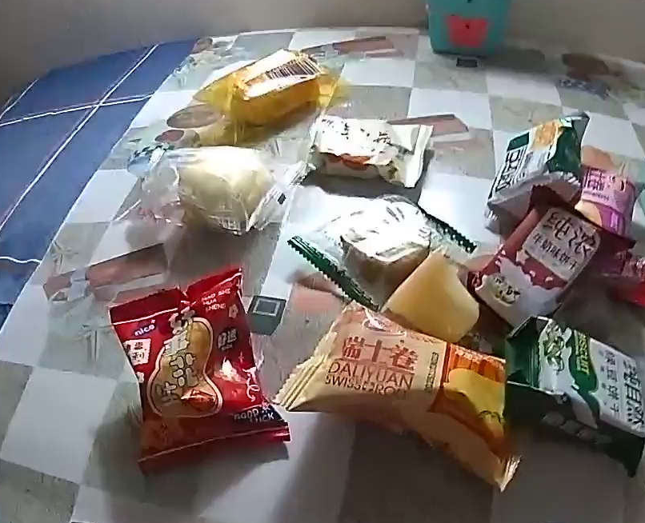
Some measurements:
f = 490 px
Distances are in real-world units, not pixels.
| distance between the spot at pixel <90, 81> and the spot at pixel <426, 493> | 59cm. |
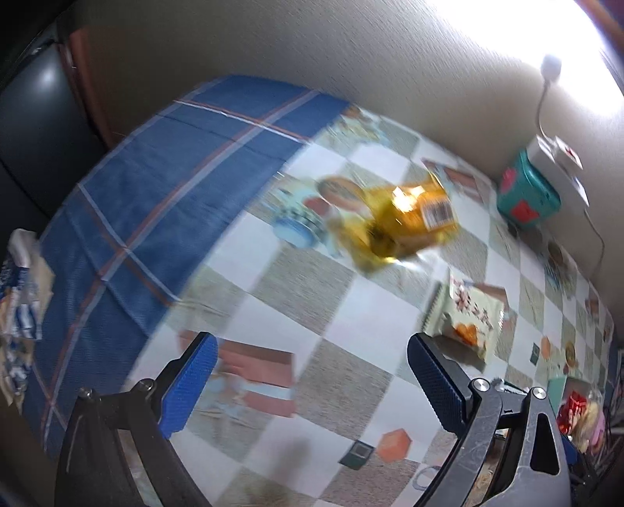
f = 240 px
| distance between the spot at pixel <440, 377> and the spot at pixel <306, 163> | 24cm. |
